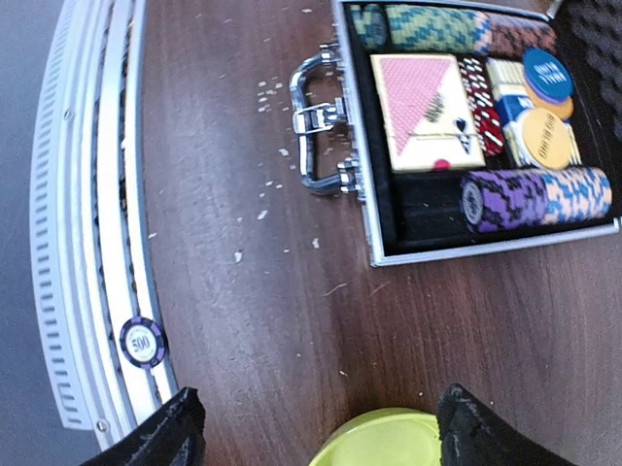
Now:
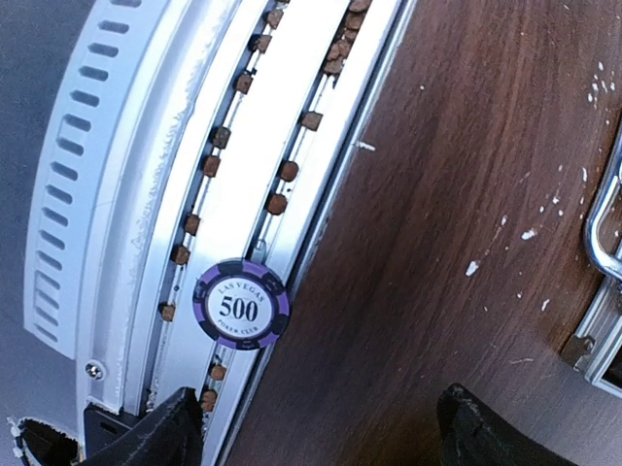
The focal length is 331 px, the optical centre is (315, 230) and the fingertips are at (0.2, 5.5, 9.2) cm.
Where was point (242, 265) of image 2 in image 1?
[131, 320]
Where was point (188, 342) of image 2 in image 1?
[133, 378]
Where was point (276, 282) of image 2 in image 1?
[147, 319]
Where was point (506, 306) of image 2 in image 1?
[281, 261]
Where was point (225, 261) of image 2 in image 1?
[125, 323]
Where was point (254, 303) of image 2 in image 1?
[144, 336]
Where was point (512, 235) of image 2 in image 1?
[251, 223]
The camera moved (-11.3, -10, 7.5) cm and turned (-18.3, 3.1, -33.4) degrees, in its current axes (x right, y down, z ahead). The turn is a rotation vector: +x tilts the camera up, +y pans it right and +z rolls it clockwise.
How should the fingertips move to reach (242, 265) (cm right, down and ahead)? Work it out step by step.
Same point in image 1: (131, 320)
Lens distortion: significant, but it mostly cancels in the depth
With the camera's turn undone = (131, 320) rotated by (18.3, -3.1, 33.4) degrees = (115, 93)
Parallax in y = 93 - 265 = -172 px
Pixels from centre = 93 - 230 = -137 px
Depth = (focal length · move down - pixels from centre · move ahead) / parallax = (331 · (-10) - (-137) · 7.5) / (-172) = (-3310 - (-1027.5)) / (-172) = -2282.5 / (-172) = 13.3 cm
Right of the camera = (x - centre x) · depth / focal length = (242 - 315) · 13.3 / 331 = -2.9 cm
Down from the camera = (y - centre y) · depth / focal length = (265 - 230) · 13.3 / 331 = 1.4 cm
From the fingertips = (right, down, depth) - fingertips = (-2.9, 1.4, 13.3) - (0.2, 5.5, 9.2) = (-3.1, -4.1, 4.1) cm
Between the fingers? no
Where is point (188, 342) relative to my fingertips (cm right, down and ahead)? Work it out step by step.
Same point in image 1: (133, 378)
Lens distortion: significant, but it mostly cancels in the depth
With the camera's turn undone = (133, 378) rotated by (18.3, -3.1, 33.4) degrees = (94, 146)
Parallax in y = 146 - 342 = -196 px
Pixels from centre = 146 - 230 = -84 px
Depth = (focal length · move down - pixels from centre · move ahead) / parallax = (331 · (-10) - (-84) · 7.5) / (-196) = (-3310 - (-630)) / (-196) = -2680 / (-196) = 13.7 cm
Right of the camera ≈ -5.8 cm
Down from the camera ≈ 5.1 cm
From the fingertips = (right, down, depth) - fingertips = (-5.8, 5.1, 13.7) - (0.2, 5.5, 9.2) = (-6.0, -0.4, 4.5) cm
Between the fingers? no
